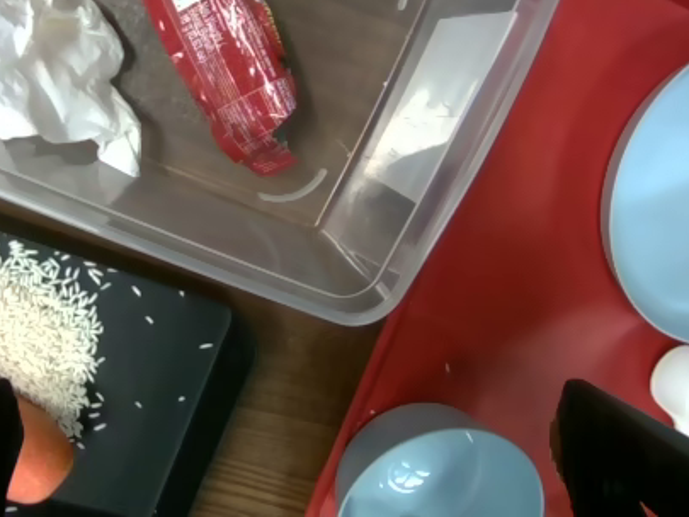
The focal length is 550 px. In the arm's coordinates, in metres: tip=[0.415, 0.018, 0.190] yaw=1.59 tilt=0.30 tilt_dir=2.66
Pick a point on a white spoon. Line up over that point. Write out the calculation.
White spoon: at (677, 373)
Spot straight below the gripper: (233, 204)
Error right in the image: about 0.283 m
Error up in the image: about -0.113 m
Image right, in the arm's axes = (cos(yaw), sin(yaw)) = (cos(1.59), sin(1.59)) = (-0.019, 1.000)
Image up, in the arm's axes = (-sin(yaw), cos(yaw)) = (-1.000, -0.019)
Move = error right * image right + error up * image up = 0.283 * (-0.019, 1.000) + (-0.113) * (-1.000, -0.019) = (0.108, 0.285) m
Goal = tip + move = (0.415, 0.018) + (0.108, 0.285) = (0.523, 0.303) m
Distance to move = sqrt(0.108^2 + 0.285^2) = 0.305 m
Lined up to begin with (within 0.02 m)? 0.305 >= 0.02, so no
